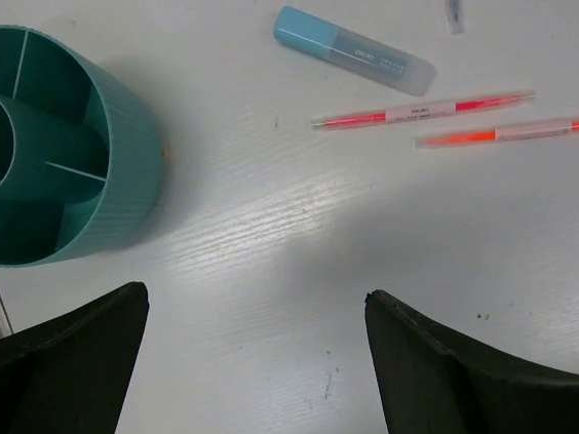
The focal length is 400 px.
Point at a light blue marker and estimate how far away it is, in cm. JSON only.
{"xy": [352, 51], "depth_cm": 28.5}
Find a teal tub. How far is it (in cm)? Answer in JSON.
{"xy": [24, 144], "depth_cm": 22.3}
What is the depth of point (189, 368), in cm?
33.9
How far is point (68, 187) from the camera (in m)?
0.269
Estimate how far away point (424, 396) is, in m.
0.092
